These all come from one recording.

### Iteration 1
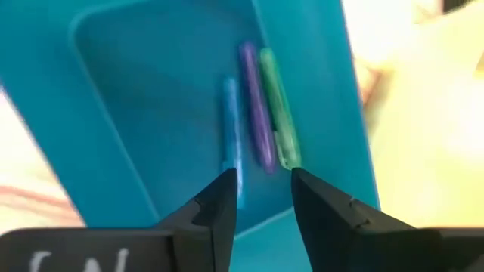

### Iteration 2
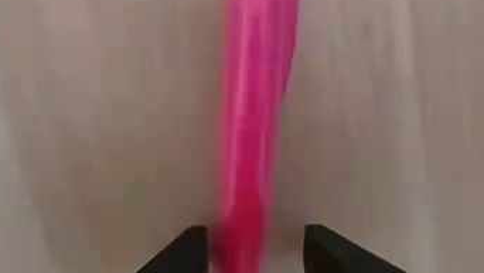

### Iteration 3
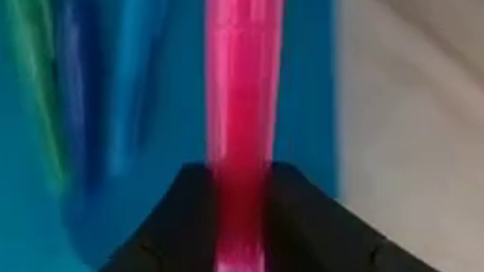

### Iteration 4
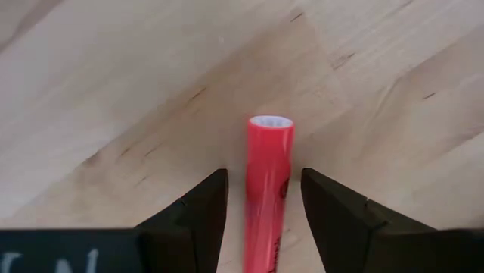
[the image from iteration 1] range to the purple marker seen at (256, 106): 6 in.
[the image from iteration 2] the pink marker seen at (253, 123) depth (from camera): 4 in.
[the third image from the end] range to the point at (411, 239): 5 in.
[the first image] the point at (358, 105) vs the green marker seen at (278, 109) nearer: The point at (358, 105).
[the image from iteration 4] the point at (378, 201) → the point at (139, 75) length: 5 in.
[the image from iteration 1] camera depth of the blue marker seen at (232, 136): 7 in.
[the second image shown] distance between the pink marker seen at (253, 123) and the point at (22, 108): 2 in.
